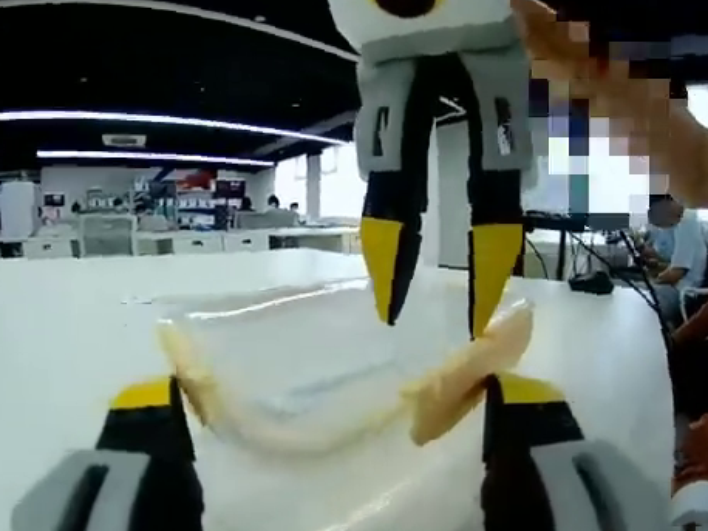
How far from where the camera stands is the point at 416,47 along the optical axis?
0.120 m

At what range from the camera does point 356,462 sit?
0.499 ft

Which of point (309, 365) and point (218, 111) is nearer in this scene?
point (309, 365)

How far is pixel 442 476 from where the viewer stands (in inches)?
5.43

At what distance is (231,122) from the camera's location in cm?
468.2

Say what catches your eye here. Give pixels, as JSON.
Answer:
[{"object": "clear plastic storage box", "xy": [302, 341]}]

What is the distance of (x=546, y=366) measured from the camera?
0.817ft

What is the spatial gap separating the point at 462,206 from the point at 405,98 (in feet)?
16.107

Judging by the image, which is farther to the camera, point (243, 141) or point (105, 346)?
point (243, 141)

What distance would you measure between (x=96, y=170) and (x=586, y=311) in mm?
7146

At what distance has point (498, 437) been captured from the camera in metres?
0.072

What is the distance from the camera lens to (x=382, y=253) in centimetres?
13.9

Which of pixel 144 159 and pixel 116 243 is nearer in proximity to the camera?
pixel 116 243

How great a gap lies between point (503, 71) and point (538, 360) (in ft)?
0.837

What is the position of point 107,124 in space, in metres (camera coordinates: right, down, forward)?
(-4.337, -2.372, 4.108)

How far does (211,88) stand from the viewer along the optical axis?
143.29 inches

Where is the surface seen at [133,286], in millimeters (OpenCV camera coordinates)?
(-404, 50, 503)

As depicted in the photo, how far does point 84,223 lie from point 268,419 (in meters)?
2.298
